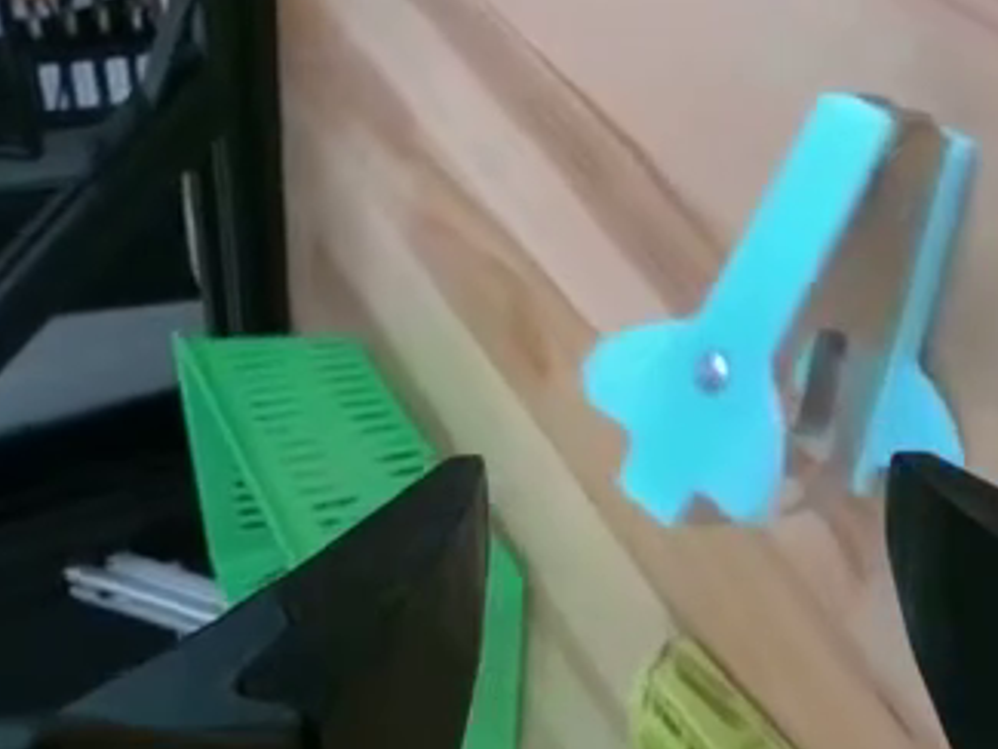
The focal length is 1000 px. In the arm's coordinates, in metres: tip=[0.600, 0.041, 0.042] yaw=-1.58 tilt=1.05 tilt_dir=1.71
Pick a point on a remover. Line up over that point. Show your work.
Remover: at (790, 320)
Spot straight below the gripper: (763, 488)
Offset right in the image ≈ -0.007 m (as if seen from straight overhead; perspective puts the point's pixel right of the landing spot)
Offset up in the image ≈ 0.016 m
Image right, in the arm's axes = (cos(yaw), sin(yaw)) = (cos(-1.58), sin(-1.58)) = (-0.009, -1.000)
Image up, in the arm's axes = (-sin(yaw), cos(yaw)) = (1.000, -0.009)
Move = offset right × image right + offset up × image up = -0.007 × (-0.009, -1.000) + 0.016 × (1.000, -0.009) = (0.016, 0.007) m
New position = tip + move = (0.600, 0.041) + (0.016, 0.007) = (0.616, 0.048) m
Distance to move = √(0.016² + 0.007²) = 0.017 m
Lined up before moving (within 0.02 m)? 0.017 < 0.02, so yes
